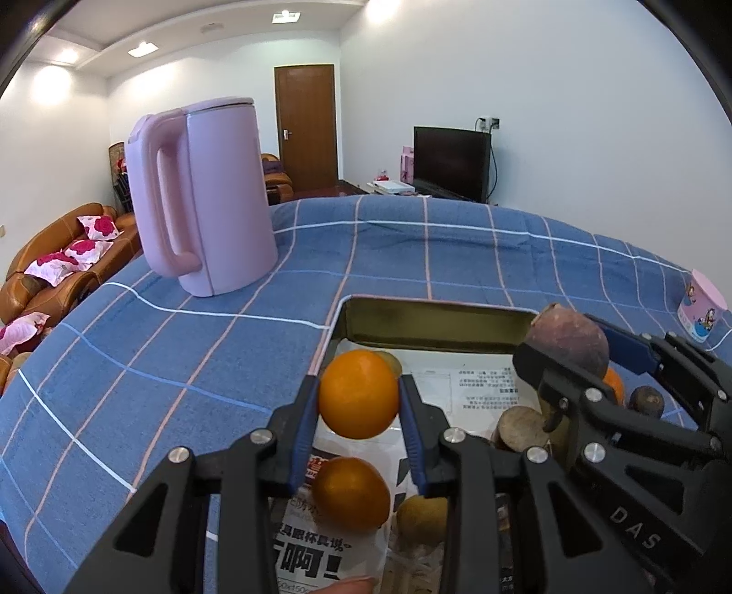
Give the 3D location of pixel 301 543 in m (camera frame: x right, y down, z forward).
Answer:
(-0.027, 0.110, 0.097)

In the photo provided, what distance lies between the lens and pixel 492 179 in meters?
1.39

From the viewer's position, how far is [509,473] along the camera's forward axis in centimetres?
6.2

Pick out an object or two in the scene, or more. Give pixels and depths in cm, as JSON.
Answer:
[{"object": "shallow rectangular metal tray", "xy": [435, 322], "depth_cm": 19.6}, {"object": "round orange fruit", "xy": [358, 395], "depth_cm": 10.3}, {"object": "blue checked cloth", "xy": [183, 357], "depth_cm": 20.4}, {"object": "pink plastic kettle", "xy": [201, 197], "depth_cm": 22.5}]

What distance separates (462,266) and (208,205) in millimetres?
284

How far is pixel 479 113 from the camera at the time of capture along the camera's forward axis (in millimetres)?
1275

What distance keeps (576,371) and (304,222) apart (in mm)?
357

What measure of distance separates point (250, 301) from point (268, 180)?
3000 millimetres

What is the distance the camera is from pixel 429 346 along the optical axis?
21.0 cm

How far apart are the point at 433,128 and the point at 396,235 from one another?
169.1 centimetres

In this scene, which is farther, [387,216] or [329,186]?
[329,186]

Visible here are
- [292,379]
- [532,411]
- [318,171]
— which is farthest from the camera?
[318,171]

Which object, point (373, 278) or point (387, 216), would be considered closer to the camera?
point (373, 278)

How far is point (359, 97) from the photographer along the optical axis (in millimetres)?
2678

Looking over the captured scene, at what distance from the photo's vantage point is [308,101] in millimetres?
3132

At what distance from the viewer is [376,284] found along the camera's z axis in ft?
0.95

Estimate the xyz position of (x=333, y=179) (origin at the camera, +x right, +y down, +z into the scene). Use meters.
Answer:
(-0.380, -2.057, 3.981)

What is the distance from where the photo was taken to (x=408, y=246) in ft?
1.08
